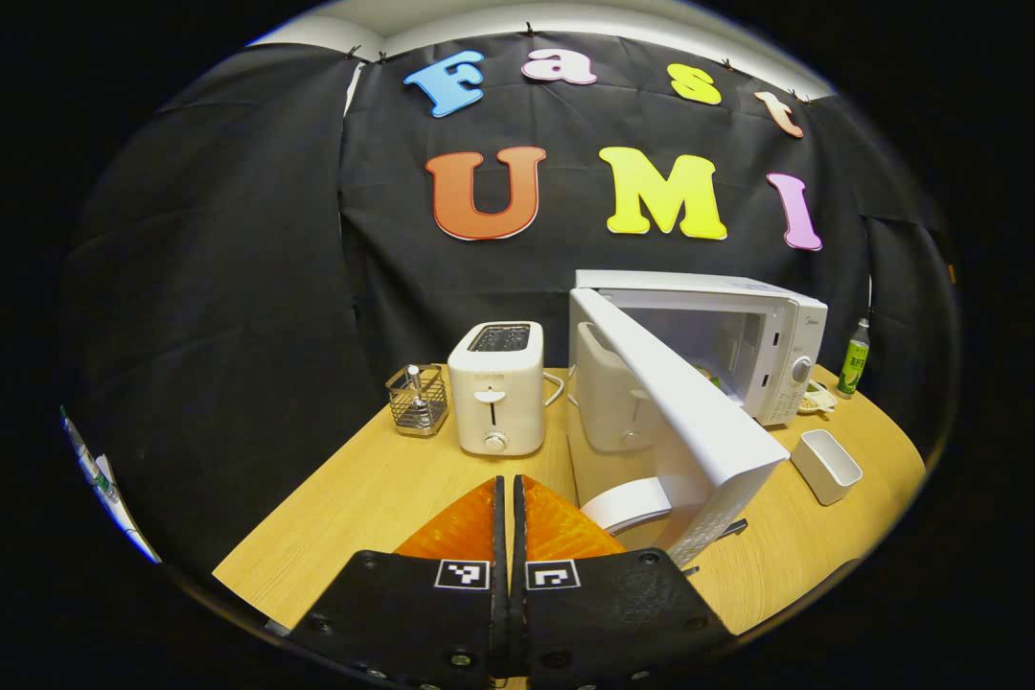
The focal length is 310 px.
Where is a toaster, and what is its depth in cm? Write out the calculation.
Location: (495, 362)
Endpoints: (451, 389), (542, 387)
Span in the image = √((542 - 451)² + (389 - 387)²) = 91 px
Actual span ≈ 11.2 cm
Distance = focal length · actual span / span in the image = 310 · 11.2 / 91 = 38.2 cm
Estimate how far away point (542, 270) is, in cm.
71.1
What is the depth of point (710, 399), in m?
0.110
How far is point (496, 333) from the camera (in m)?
0.472
